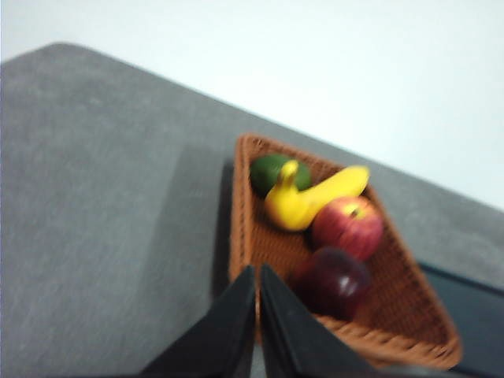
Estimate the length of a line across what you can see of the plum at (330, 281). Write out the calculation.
Actual size ≈ 5.4 cm
Edge pixels: (304, 264), (361, 303)
Size in the image = √((361 − 304)² + (303 − 264)²) = 69 px
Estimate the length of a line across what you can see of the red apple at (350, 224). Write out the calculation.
Actual size ≈ 6.9 cm
Edge pixels: (316, 215), (382, 234)
Size in the image = √((382 − 316)² + (234 − 215)²) = 69 px
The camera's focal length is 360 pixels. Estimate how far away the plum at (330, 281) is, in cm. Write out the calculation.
Distance from the camera = focal length × actual size / size in the image = 360 × 5.4 / 69 = 28.2 cm
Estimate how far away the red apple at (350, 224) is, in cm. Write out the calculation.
Distance from the camera = focal length × actual size / size in the image = 360 × 6.9 / 69 = 36.0 cm
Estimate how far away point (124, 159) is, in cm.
41.5
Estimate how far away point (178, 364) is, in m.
0.070
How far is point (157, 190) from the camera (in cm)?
39.3
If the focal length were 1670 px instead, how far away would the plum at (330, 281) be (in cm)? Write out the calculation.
Distance from the camera = focal length × actual size / size in the image = 1670 × 5.4 / 69 = 130.7 cm
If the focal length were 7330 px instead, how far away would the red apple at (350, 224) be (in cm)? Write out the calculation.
Distance from the camera = focal length × actual size / size in the image = 7330 × 6.9 / 69 = 733.0 cm
